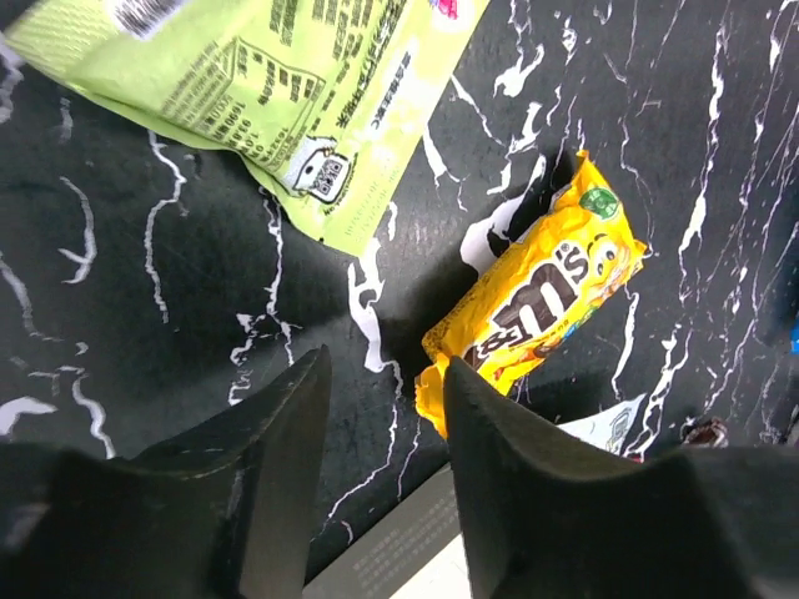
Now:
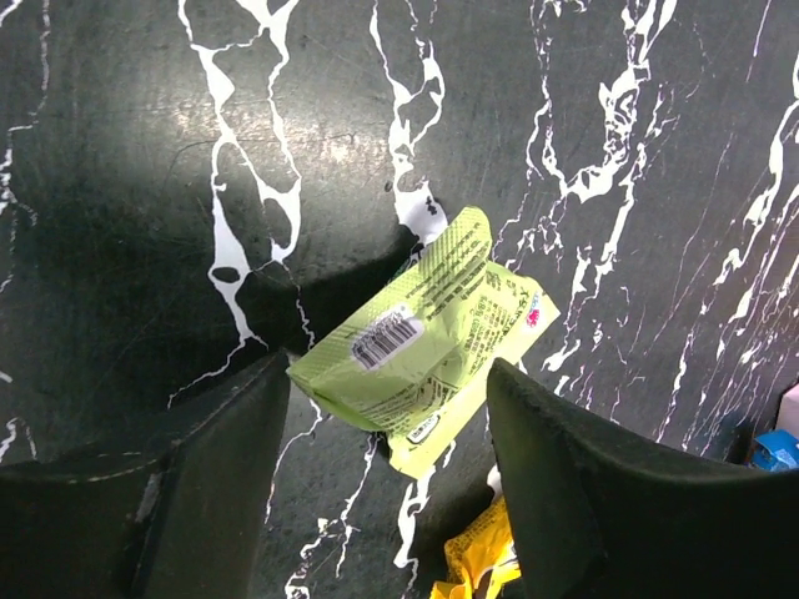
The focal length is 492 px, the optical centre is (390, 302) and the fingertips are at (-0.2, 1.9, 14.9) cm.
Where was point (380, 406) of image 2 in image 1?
[182, 93]
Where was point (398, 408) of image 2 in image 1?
[211, 94]
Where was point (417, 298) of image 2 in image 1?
out of view
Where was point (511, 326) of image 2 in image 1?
[403, 4]
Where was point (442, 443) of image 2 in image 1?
[374, 206]
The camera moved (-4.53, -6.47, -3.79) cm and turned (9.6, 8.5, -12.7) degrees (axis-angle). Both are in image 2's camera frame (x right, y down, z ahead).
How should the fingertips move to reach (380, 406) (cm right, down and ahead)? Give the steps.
Match in image 1: (182, 93)
Lens distortion: small
Without the rotation = (182, 93) rotated by (-9.6, -8.5, 12.7) degrees = (151, 126)
Disparity in y = 126 − 406 = -280 px
Pixels from centre = 126 − 302 = -176 px
Depth = (focal length × move down − pixels from centre × move ahead) / disparity = (492 × (-6.47) − (-176) × (-3.79)) / (-280) = (-3183.24 − 667.04) / (-280) = -3850.28 / (-280) = 13.8 cm
Right of the camera = (x − centre x) × depth / focal length = (380 − 390) × 13.8 / 492 = -0.3 cm
Down from the camera = (y − centre y) × depth / focal length = (406 − 302) × 13.8 / 492 = 2.9 cm
Offset = (right, down, depth) − fingertips = (-0.3, 2.9, 13.8) − (-0.2, 1.9, 14.9) = (-0.1, 1.0, -1.1) cm
Between the fingers? yes
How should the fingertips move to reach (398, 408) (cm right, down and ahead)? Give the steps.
Match in image 1: (211, 94)
Lens distortion: small
Without the rotation = (211, 94) rotated by (-9.6, -8.5, 12.7) degrees = (180, 135)
Disparity in y = 135 − 408 = -273 px
Pixels from centre = 135 − 302 = -167 px
Depth = (focal length × move down − pixels from centre × move ahead) / disparity = (492 × (-6.47) − (-167) × (-3.79)) / (-273) = (-3183.24 − 632.93) / (-273) = -3816.17 / (-273) = 14.0 cm
Right of the camera = (x − centre x) × depth / focal length = (398 − 390) × 14.0 / 492 = 0.2 cm
Down from the camera = (y − centre y) × depth / focal length = (408 − 302) × 14.0 / 492 = 3.0 cm
Offset = (right, down, depth) − fingertips = (0.2, 3.0, 14.0) − (-0.2, 1.9, 14.9) = (0.4, 1.1, -0.9) cm
Between the fingers? yes
